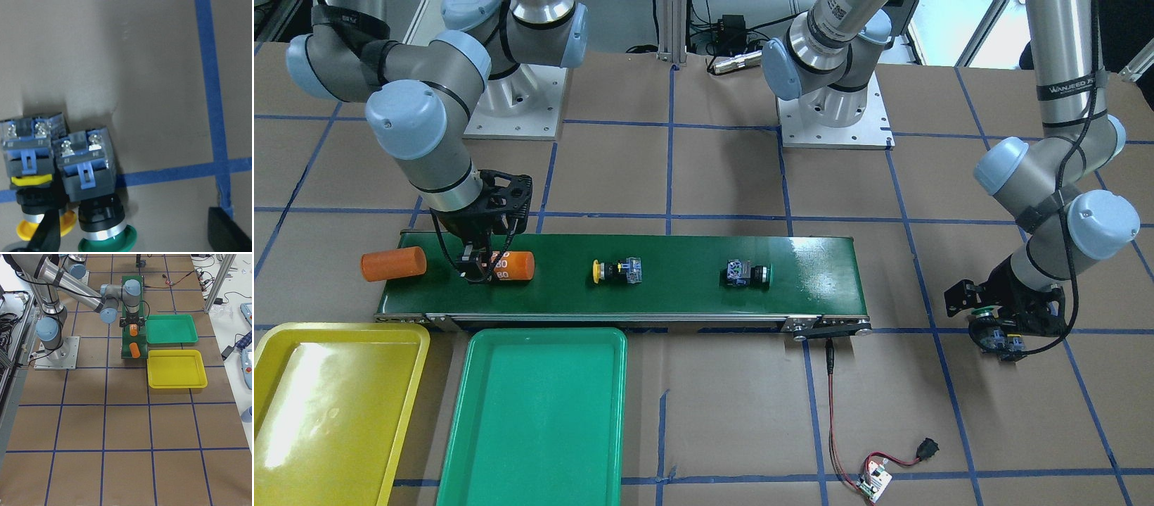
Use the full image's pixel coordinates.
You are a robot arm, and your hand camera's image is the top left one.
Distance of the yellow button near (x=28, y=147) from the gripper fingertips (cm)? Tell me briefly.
The straight-line distance between the gripper tips and the yellow button near (x=28, y=147) is 7.9 cm.
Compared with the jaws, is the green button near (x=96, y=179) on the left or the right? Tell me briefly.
Measured against the claw, the green button near (x=96, y=179) lies left.
